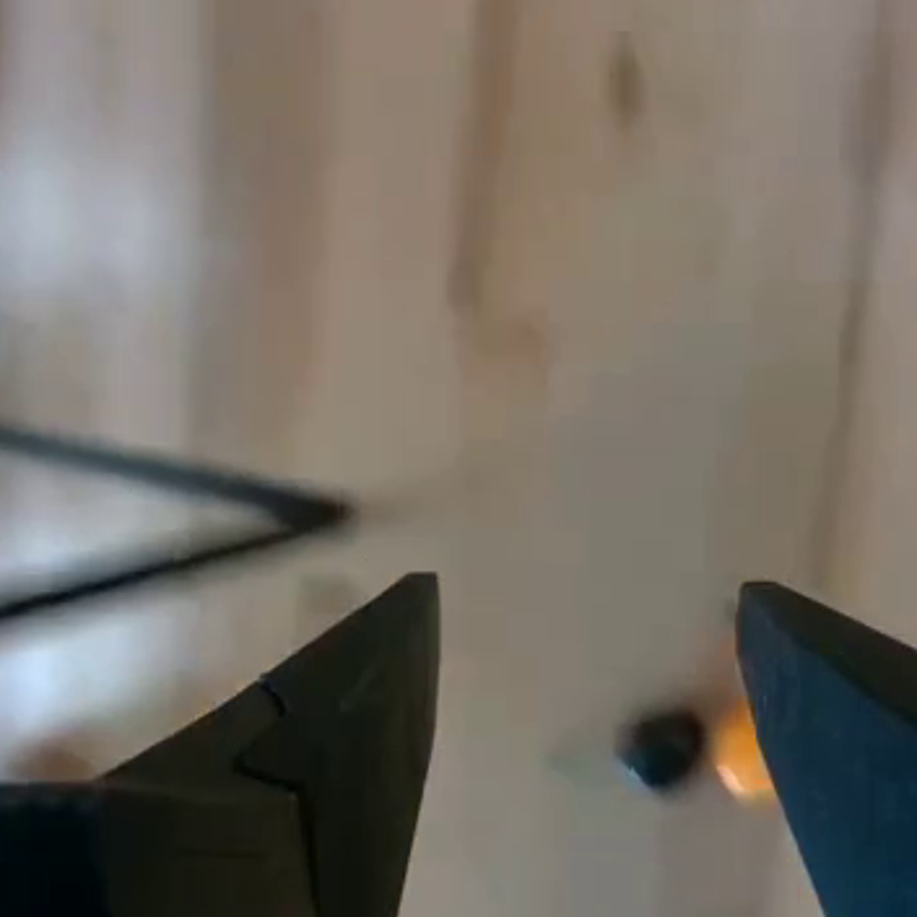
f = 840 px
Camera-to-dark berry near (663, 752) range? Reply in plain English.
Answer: Seen from the camera, the dark berry near (663, 752) lies at a depth of 23.5 centimetres.
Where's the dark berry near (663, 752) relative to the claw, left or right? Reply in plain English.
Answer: To grasp the dark berry near (663, 752), the jaws have to slide right.
